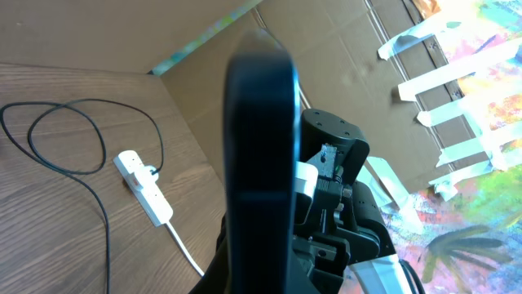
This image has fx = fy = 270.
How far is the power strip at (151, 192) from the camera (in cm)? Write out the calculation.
Physical size ≈ 20.8 cm
Edges: (125, 151), (169, 219)
Size in the image = √((169 − 125)² + (219 − 151)²) = 81 px
Distance from the camera = focal length × physical size / size in the image = 270 × 20.8 / 81 = 69.3 cm
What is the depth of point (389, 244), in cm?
28.5
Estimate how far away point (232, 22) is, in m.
0.923
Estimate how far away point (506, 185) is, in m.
0.841
